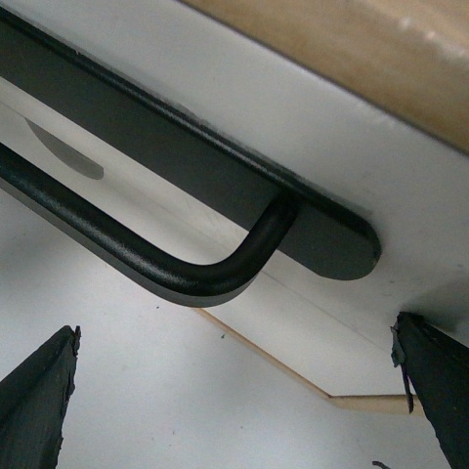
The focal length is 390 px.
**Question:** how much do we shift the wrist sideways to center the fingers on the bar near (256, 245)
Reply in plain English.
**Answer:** Compared with the fingertips, the bar near (256, 245) sits off to the side by 0.6 cm to the right.

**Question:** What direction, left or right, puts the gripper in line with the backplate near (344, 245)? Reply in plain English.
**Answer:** To line up with the backplate near (344, 245), the gripper must shift right.

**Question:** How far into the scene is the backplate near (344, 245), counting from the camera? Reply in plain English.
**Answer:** In camera coordinates, the backplate near (344, 245) has a depth of 8.2 cm.

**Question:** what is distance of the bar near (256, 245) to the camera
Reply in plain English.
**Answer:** The z-distance from the camera to the bar near (256, 245) is 8.0 cm.

